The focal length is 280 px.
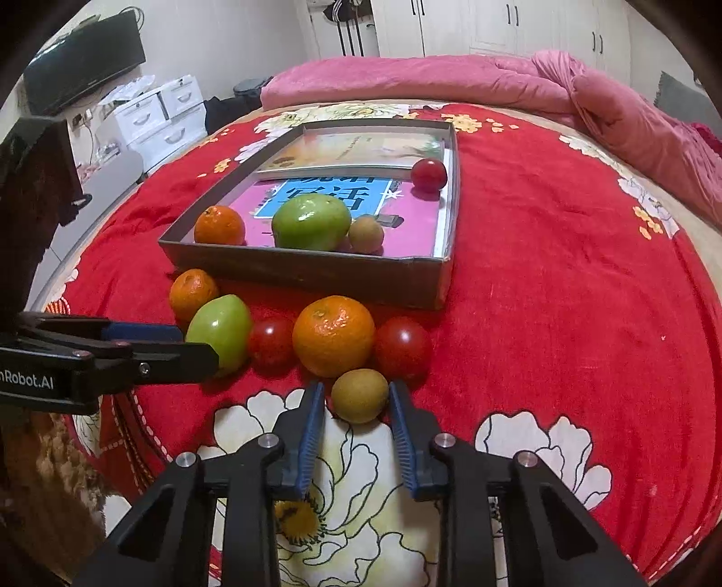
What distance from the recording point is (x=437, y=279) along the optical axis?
0.14 metres

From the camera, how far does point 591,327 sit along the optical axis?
0.12 metres

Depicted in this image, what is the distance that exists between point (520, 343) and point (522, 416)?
1.58 inches

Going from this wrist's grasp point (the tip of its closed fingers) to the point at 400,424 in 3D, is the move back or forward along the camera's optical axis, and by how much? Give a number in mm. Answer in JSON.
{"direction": "back", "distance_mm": 39}

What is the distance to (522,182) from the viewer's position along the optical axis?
220mm

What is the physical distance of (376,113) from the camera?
40.6 centimetres

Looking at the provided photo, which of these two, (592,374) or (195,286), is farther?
(195,286)

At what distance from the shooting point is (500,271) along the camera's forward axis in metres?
0.16

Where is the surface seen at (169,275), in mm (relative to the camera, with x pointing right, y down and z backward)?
(-166, -36, -201)

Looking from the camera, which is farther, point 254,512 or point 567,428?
point 567,428

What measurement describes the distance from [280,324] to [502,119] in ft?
1.57

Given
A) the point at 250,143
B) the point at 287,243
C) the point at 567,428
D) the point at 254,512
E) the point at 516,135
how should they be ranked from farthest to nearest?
the point at 250,143
the point at 516,135
the point at 287,243
the point at 567,428
the point at 254,512

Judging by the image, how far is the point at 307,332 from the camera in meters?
0.13

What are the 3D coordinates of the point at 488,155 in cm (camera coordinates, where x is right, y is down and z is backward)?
(15.5, -19.0, -26.3)

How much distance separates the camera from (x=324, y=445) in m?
0.12

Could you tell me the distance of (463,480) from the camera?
0.06 m

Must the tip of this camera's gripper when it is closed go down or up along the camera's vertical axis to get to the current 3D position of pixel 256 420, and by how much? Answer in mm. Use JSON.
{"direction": "down", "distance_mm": 18}

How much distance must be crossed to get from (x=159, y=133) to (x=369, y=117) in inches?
51.41

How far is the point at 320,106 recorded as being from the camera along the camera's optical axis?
0.46m

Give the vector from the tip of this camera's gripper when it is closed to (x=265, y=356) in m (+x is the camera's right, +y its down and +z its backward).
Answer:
(-0.050, -0.015, -0.010)

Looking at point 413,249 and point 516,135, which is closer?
point 413,249

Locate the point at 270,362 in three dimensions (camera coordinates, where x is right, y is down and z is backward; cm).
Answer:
(-4.6, 2.5, -14.0)

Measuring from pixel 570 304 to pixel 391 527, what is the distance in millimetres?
157

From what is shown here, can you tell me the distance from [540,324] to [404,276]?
0.271 ft

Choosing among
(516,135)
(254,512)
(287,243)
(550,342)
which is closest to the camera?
(254,512)

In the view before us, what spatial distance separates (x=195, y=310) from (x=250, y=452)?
5.04 inches

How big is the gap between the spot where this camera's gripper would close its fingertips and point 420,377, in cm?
3.0
